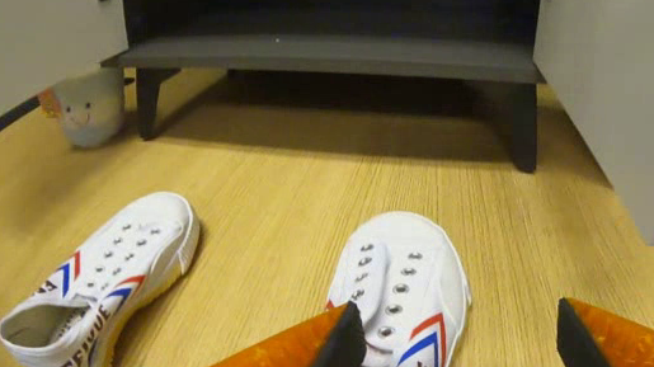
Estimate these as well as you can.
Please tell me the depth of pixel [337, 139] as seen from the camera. About 0.505 m
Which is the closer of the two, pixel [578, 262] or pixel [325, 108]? Pixel [578, 262]
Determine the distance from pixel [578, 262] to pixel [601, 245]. About 0.035 m
